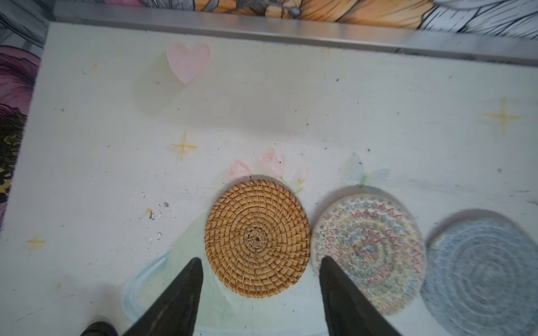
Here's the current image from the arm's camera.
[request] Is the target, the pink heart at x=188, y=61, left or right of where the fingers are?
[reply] left
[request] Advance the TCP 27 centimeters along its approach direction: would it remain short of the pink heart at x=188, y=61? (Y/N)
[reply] N
